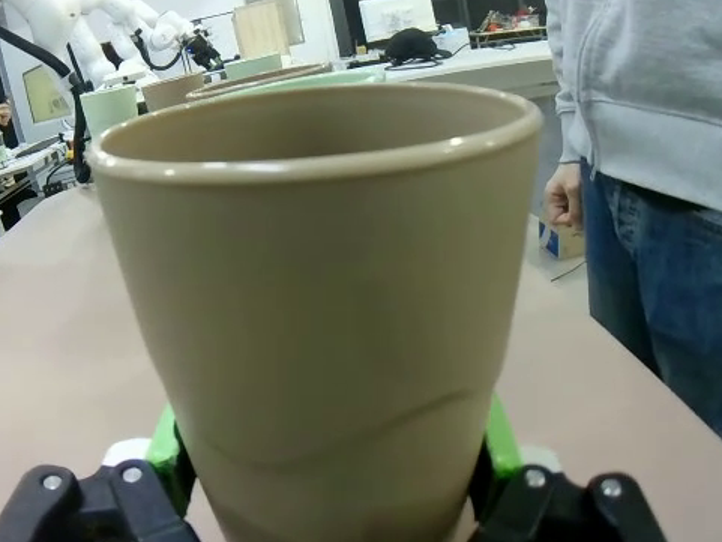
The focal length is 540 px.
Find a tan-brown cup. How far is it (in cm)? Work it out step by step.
Pixel: (153, 93)
Edges: (145, 99), (203, 83)
Span in pixels = √((203 - 145)² + (99 - 83)²) = 60 px
Physical span ≈ 8.2 cm
Depth = focal length · physical span / span in pixels = 540 · 8.2 / 60 = 73.8 cm
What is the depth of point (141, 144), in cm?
10.5
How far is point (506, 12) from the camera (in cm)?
629.7
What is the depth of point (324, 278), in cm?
6.4
